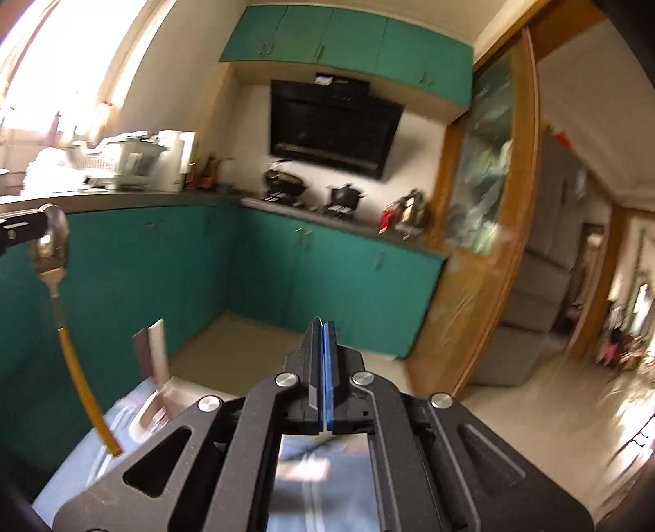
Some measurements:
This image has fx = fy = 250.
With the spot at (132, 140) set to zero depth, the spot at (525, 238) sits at 9.0 inches.
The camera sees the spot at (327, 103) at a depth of 56.8 inches.
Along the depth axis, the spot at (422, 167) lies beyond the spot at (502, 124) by 34.7 inches.
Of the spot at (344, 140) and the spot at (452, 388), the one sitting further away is the spot at (344, 140).
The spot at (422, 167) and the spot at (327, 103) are 35.4 inches apart.
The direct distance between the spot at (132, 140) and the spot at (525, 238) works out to 57.0 inches.
